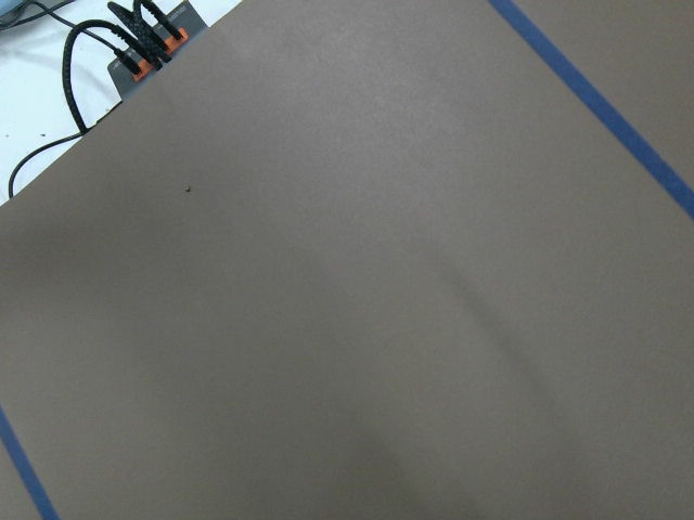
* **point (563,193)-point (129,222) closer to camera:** Point (563,193)
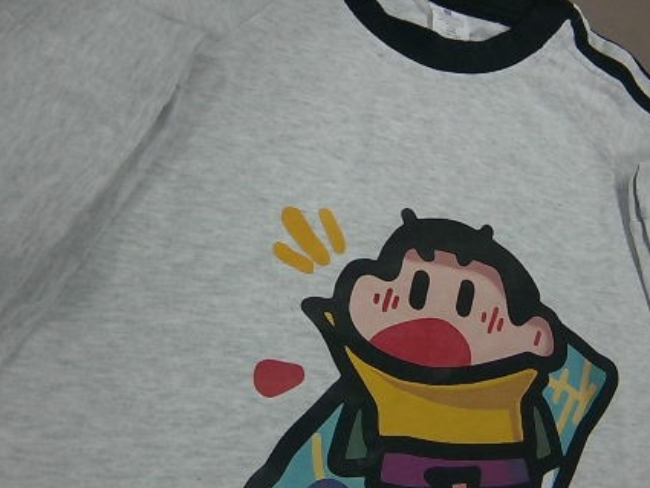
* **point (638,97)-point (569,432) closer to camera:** Point (569,432)
